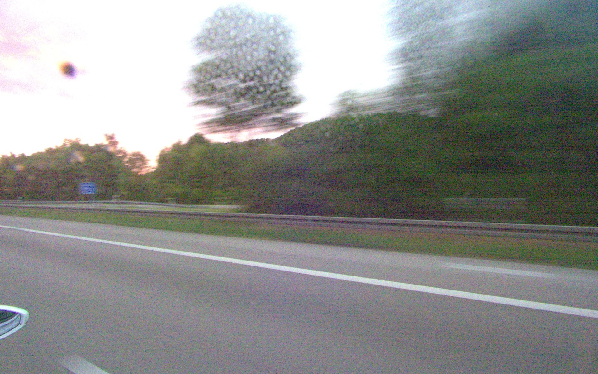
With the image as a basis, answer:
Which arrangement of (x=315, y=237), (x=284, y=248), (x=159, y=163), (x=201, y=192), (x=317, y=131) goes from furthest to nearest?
(x=159, y=163), (x=201, y=192), (x=317, y=131), (x=315, y=237), (x=284, y=248)

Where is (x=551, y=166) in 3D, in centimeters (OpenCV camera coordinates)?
(891, -88, 1082)

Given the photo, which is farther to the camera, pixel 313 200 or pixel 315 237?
pixel 313 200

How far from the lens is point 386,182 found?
12243 millimetres

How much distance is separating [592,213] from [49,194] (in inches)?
2924

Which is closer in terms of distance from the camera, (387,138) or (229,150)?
(387,138)

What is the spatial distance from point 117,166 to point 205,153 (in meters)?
18.4

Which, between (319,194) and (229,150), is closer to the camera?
(319,194)

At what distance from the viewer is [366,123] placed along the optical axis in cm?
1293

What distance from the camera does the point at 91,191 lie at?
51115mm

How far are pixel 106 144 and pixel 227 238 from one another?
67132 millimetres

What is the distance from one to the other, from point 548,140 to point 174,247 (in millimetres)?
12792

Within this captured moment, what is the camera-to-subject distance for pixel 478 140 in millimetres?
11236

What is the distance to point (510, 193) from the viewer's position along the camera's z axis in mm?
10214

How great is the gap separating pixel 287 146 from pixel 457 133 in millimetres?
8626

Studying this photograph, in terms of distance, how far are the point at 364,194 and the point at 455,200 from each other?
355 centimetres

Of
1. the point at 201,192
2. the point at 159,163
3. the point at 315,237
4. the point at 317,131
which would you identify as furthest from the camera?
the point at 159,163

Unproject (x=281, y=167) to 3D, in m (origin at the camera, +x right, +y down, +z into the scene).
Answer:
(-0.99, -1.28, 16.40)

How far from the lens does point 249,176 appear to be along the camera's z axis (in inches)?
651

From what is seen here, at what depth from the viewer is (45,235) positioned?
37.9 ft

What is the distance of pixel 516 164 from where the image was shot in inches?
432

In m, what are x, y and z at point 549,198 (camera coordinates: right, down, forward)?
(8.25, 0.20, 10.08)

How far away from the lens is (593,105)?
32.7ft
